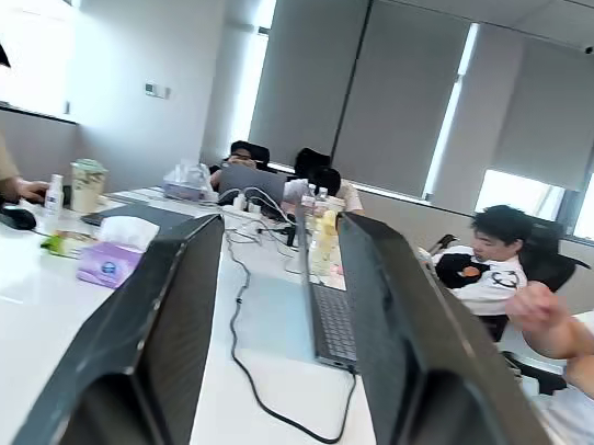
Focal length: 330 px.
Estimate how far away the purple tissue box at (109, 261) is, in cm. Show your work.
Real size ≈ 7.5 cm
Edge pixels: (105, 285), (113, 244)
Apparent size = √((113 − 105)² + (285 − 244)²) = 42 px
Depth = focal length × real size ÷ apparent size = 330 × 7.5 ÷ 42 = 58.9 cm
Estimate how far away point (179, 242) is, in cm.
7.2
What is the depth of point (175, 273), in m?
0.07
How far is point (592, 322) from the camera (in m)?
0.72
